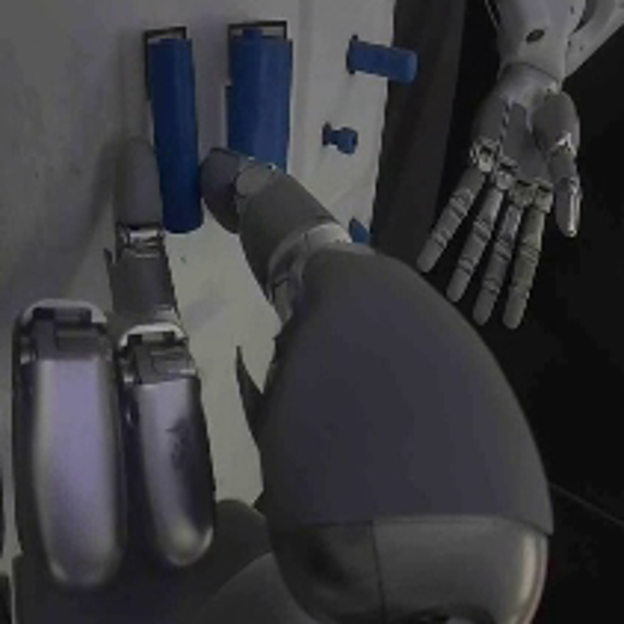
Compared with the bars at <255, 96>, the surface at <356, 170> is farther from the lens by 0.18 metres.
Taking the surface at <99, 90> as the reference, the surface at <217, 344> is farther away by 0.10 metres.
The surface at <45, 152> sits 0.10 metres from the camera.
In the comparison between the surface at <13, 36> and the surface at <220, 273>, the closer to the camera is the surface at <13, 36>.
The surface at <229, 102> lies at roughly 0.15 metres from the camera.
